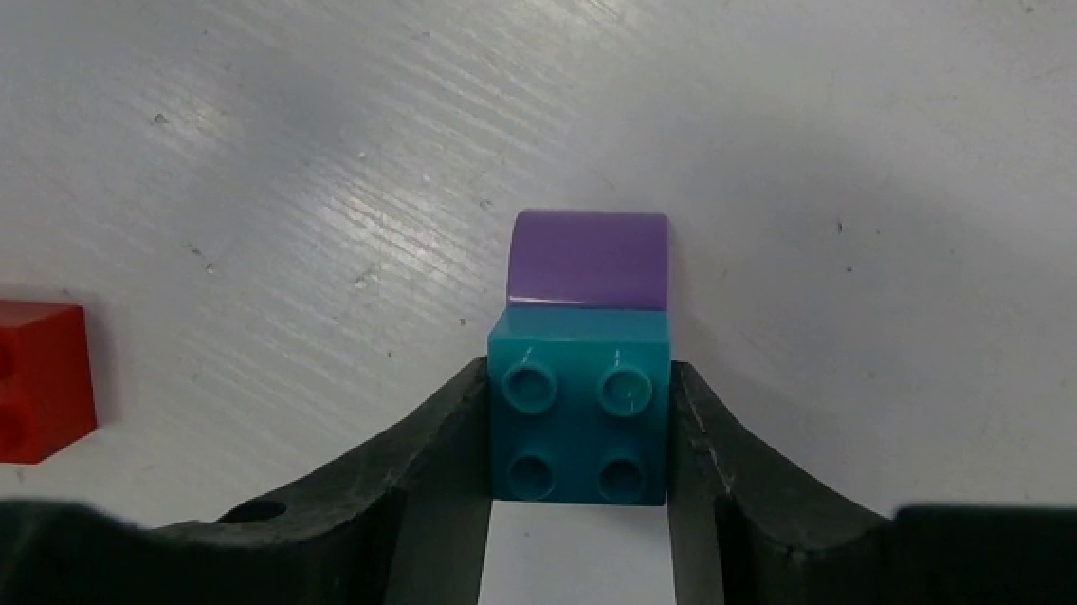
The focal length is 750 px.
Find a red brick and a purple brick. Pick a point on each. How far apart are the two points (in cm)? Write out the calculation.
Red brick: pixel (29, 380), depth ≈ 15.7 cm
Purple brick: pixel (588, 256), depth ≈ 14.6 cm
Offset across the image ≈ 12.2 cm
Depth offset = 15.7 − 14.6 = 1.1 cm
Distance = √(offset across the image² + depth offset²) = √(12.2² + 1.1²) = 12.2 cm
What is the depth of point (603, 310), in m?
0.14
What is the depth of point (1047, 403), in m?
0.16
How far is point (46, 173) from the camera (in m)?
0.16
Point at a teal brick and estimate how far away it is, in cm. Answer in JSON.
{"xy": [577, 427], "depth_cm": 13.2}
